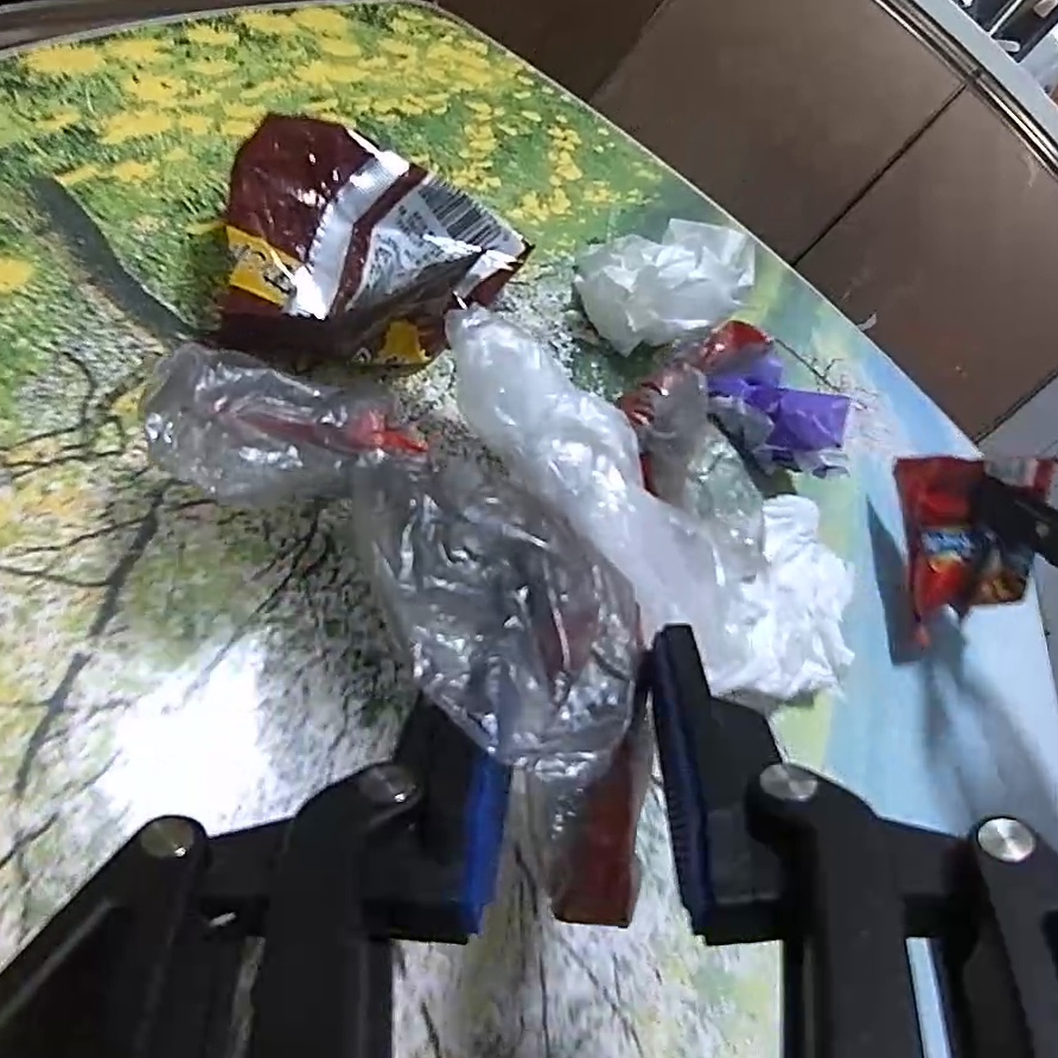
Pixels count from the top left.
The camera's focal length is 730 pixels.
To reach the red snack packet @ (351, 252) from the image centre, should the gripper move towards or away from the image's right edge? -> away from
With the gripper at the image centre, which of its sides is more likely to bump the red snack packet @ (351, 252), right or left? -> left
